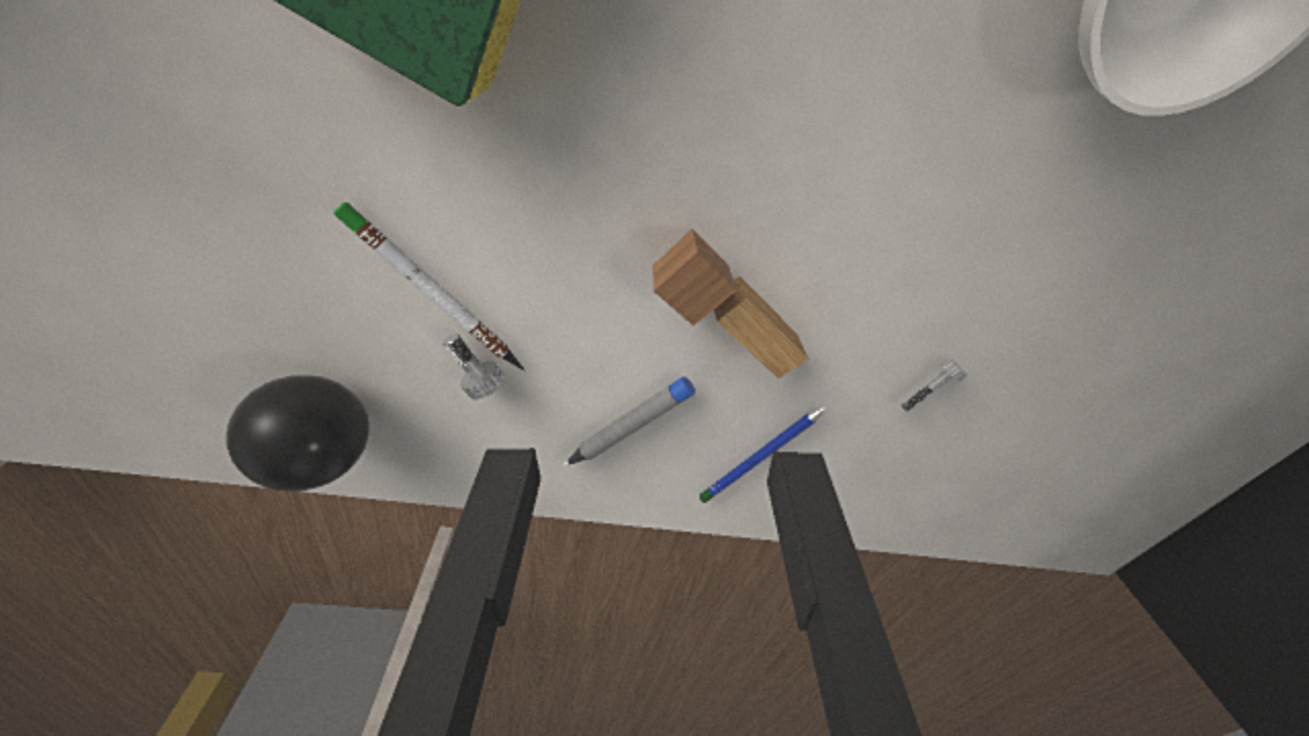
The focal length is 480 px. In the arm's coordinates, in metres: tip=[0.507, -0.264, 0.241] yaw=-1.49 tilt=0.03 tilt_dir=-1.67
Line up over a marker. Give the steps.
Marker: at (635, 420)
Going straight down, the gripper lands at: (646, 185)
Offset right in the image ≈ -0.008 m
Offset up in the image ≈ -0.144 m
Image right, in the arm's axes = (cos(yaw), sin(yaw)) = (cos(-1.49), sin(-1.49)) = (0.081, -0.997)
Image up, in the arm's axes = (-sin(yaw), cos(yaw)) = (0.997, 0.081)
Move = offset right × image right + offset up × image up = -0.008 × (0.081, -0.997) + (-0.144) × (0.997, 0.081) = (-0.144, -0.004) m
Target = tip + move = (0.507, -0.264) + (-0.144, -0.004) = (0.363, -0.268) m
Length of the move = √((-0.144)² + (-0.004)²) = 0.144 m
Lined up before the move (within 0.02 m)? 0.144 ≥ 0.02, so no
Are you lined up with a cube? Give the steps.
Cube: at (692, 279)
Going straight down, the gripper lands at: (646, 185)
Offset right in the image ≈ 0.021 m
Offset up in the image ≈ -0.035 m
Image right, in the arm's axes = (cos(yaw), sin(yaw)) = (cos(-1.49), sin(-1.49)) = (0.081, -0.997)
Image up, in the arm's axes = (-sin(yaw), cos(yaw)) = (0.997, 0.081)
Move = offset right × image right + offset up × image up = 0.021 × (0.081, -0.997) + (-0.035) × (0.997, 0.081) = (-0.033, -0.024) m
Target = tip + move = (0.507, -0.264) + (-0.033, -0.024) = (0.474, -0.288) m
Length of the move = √((-0.033)² + (-0.024)²) = 0.041 m
Lined up (within 0.02 m)? 0.041 ≥ 0.02, so no
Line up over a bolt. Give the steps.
Bolt: at (477, 375)
Going straight down, the gripper lands at: (646, 185)
Offset right in the image ≈ -0.098 m
Offset up in the image ≈ -0.102 m
Image right, in the arm's axes = (cos(yaw), sin(yaw)) = (cos(-1.49), sin(-1.49)) = (0.081, -0.997)
Image up, in the arm's axes = (-sin(yaw), cos(yaw)) = (0.997, 0.081)
Move = offset right × image right + offset up × image up = -0.098 × (0.081, -0.997) + (-0.102) × (0.997, 0.081) = (-0.110, 0.089) m
Target = tip + move = (0.507, -0.264) + (-0.110, 0.089) = (0.397, -0.175) m
Length of the move = √((-0.110)² + 0.089²) = 0.141 m
Lined up before the move (within 0.02 m)? 0.141 ≥ 0.02, so no
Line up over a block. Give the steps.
Block: at (759, 330)
Going straight down, the gripper lands at: (646, 185)
Offset right in the image ≈ 0.060 m
Offset up in the image ≈ -0.068 m
Image right, in the arm's axes = (cos(yaw), sin(yaw)) = (cos(-1.49), sin(-1.49)) = (0.081, -0.997)
Image up, in the arm's axes = (-sin(yaw), cos(yaw)) = (0.997, 0.081)
Move = offset right × image right + offset up × image up = 0.060 × (0.081, -0.997) + (-0.068) × (0.997, 0.081) = (-0.063, -0.065) m
Target = tip + move = (0.507, -0.264) + (-0.063, -0.065) = (0.444, -0.329) m
Length of the move = √((-0.063)² + (-0.065)²) = 0.091 m
Lined up before the move (within 0.02 m)? 0.091 ≥ 0.02, so no
